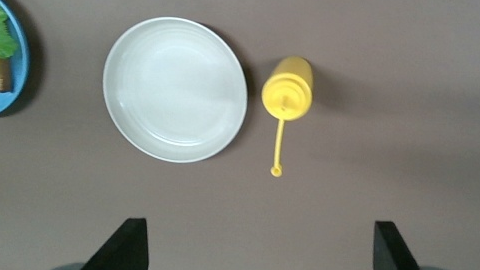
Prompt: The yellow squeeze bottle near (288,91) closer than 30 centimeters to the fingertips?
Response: Yes

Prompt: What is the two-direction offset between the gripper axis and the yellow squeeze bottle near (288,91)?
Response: 1.2 centimeters right, then 3.4 centimeters up

